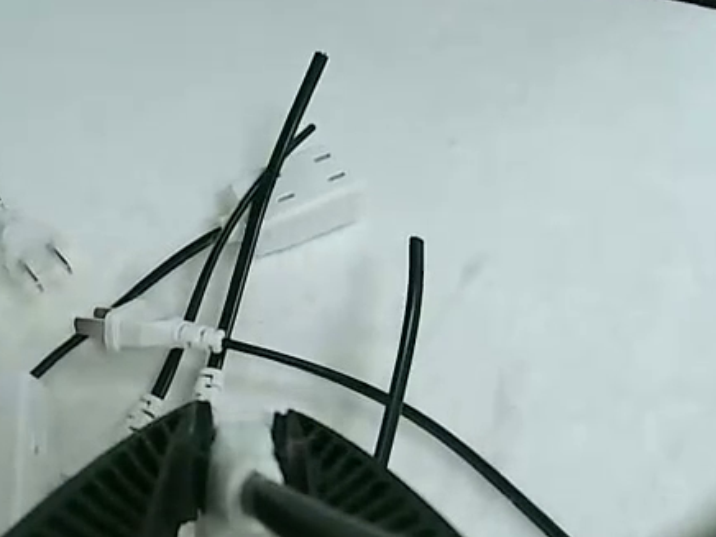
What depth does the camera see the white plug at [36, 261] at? ~28.4 cm
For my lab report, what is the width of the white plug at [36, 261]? ~1.9 cm
